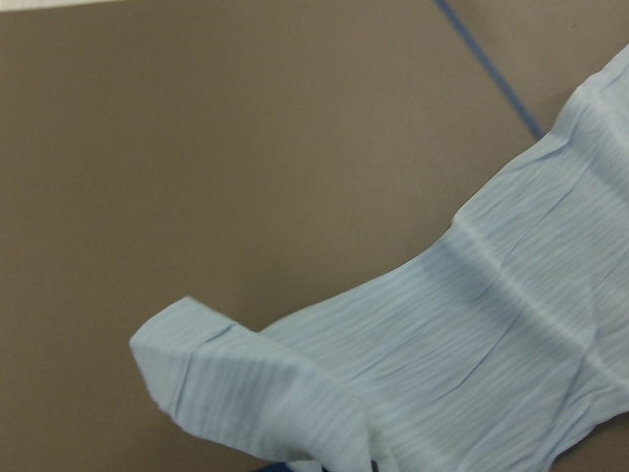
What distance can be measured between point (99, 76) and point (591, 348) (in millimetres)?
385

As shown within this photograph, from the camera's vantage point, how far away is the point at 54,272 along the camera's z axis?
268mm

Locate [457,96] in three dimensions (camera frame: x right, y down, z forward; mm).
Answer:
(117, -114, 382)

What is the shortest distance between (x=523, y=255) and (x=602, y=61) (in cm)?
25.1

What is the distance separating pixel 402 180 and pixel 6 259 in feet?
0.827

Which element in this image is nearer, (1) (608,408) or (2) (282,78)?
(1) (608,408)

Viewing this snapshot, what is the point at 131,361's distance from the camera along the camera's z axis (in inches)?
9.65

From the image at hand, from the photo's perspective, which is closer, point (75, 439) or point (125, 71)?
point (75, 439)

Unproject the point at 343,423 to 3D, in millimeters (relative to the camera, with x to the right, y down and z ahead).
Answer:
(10, 68, 170)

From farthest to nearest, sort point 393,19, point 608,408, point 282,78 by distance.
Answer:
point 393,19 > point 282,78 > point 608,408

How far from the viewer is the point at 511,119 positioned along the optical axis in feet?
1.226

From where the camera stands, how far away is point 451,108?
373mm

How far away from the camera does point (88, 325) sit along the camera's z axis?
0.253m

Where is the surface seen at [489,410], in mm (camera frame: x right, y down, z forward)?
(93, 92, 246)

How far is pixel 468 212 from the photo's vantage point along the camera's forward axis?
0.317 m

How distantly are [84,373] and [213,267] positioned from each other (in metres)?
0.086

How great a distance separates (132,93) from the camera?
1.150ft

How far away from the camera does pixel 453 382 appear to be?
0.828 feet

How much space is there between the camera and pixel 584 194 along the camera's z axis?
334 mm

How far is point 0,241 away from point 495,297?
297 millimetres

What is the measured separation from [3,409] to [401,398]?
0.198 meters

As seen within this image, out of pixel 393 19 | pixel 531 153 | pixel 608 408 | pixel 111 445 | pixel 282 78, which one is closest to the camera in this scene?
pixel 111 445

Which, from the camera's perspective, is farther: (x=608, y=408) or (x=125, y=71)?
(x=125, y=71)
